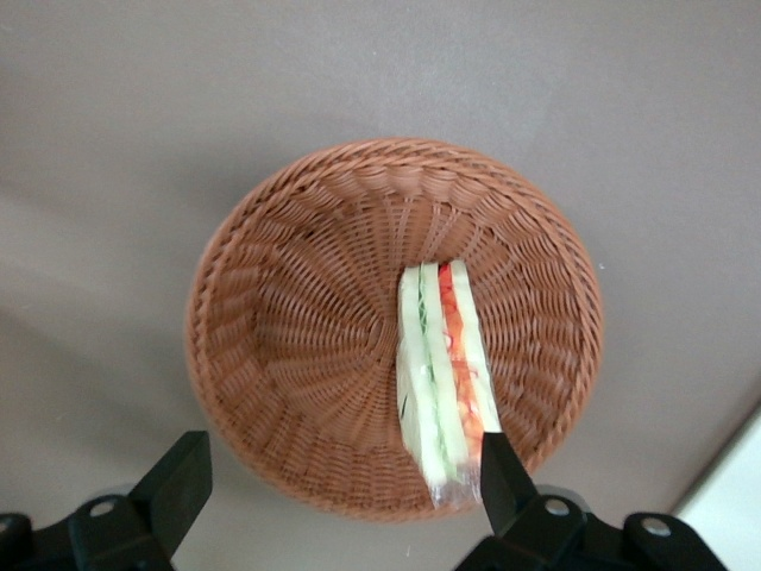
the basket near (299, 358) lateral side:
left
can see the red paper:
nope
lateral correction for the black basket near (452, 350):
not found
